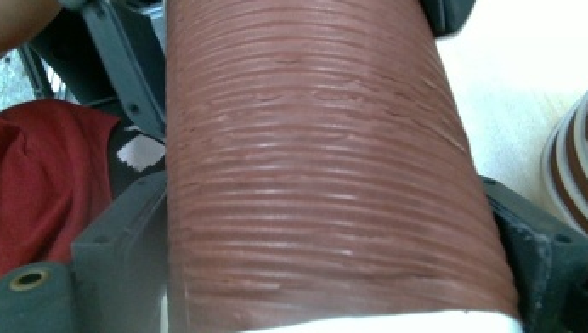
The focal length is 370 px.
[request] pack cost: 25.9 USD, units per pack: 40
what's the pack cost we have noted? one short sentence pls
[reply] The pack cost is 25.9 USD.
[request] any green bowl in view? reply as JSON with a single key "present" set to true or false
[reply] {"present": false}
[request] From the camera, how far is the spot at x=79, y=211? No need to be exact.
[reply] 24 centimetres
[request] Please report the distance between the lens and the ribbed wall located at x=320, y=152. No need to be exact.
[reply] 6 centimetres
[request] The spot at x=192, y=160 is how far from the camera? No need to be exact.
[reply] 6 centimetres
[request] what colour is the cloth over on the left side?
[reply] dark red
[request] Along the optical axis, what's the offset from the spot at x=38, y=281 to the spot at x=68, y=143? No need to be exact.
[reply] 22 centimetres
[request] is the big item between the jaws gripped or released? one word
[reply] gripped
